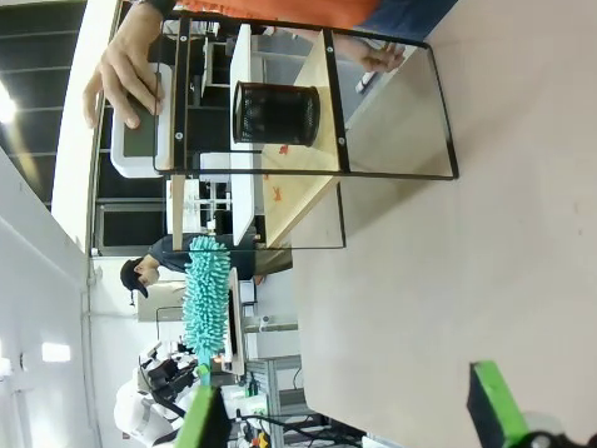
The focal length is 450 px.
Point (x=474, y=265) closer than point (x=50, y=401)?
Yes.

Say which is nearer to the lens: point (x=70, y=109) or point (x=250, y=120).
Point (x=250, y=120).

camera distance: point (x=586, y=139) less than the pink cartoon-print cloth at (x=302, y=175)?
Not visible.

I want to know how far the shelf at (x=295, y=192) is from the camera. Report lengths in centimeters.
66cm.

